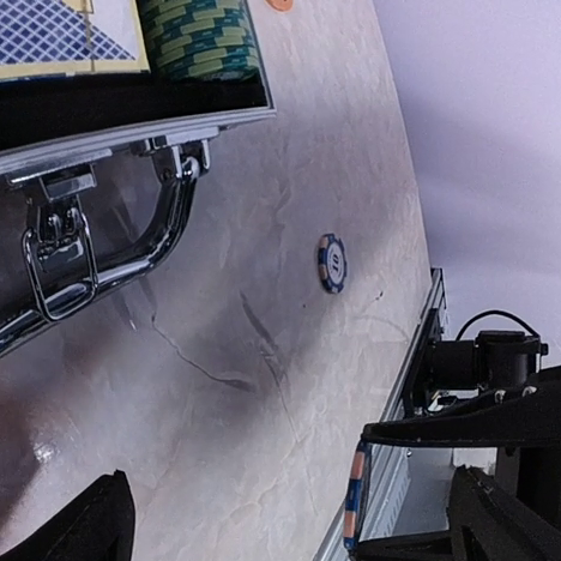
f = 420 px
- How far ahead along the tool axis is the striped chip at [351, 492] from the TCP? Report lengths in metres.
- 0.018 metres
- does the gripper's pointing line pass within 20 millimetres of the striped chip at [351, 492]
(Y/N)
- N
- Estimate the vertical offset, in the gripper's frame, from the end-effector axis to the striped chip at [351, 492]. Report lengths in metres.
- down: 0.023 metres
